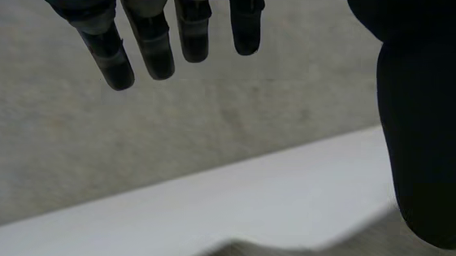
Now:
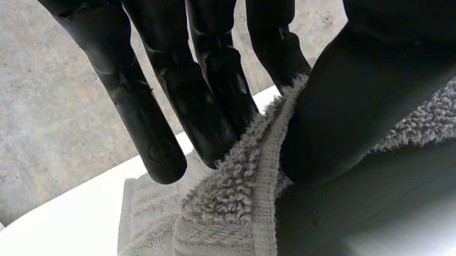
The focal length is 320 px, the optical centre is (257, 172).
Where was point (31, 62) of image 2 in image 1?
[7, 94]
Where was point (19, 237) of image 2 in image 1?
out of view
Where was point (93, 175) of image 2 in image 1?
[40, 212]
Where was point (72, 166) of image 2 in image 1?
[21, 199]
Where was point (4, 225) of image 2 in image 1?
out of view
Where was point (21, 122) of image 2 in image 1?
out of view
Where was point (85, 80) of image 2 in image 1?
[59, 121]
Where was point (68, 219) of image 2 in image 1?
out of view
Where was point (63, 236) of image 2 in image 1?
out of view
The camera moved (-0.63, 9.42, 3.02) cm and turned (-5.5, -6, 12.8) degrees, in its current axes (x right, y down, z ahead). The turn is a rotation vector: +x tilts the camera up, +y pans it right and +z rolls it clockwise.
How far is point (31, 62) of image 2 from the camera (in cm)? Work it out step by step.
Match in image 1: (7, 94)
Lens distortion: small
Without the rotation = (7, 94) rotated by (5.5, 6, -12.8) degrees = (39, 119)
Shift in y = 119 − 62 = 57 px
Pixels from centre = 119 − 172 = -53 px
Depth = (focal length × move down − pixels from centre × move ahead) / shift = (320 × 9.42 − (-53) × 3.02) / 57 = (3014.4 − (-160.06)) / 57 = 3174.46 / 57 = 55.7 cm
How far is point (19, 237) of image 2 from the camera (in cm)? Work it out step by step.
Match in image 1: out of view, so can't triangulate
Depth by eye ≈ 49.7 cm
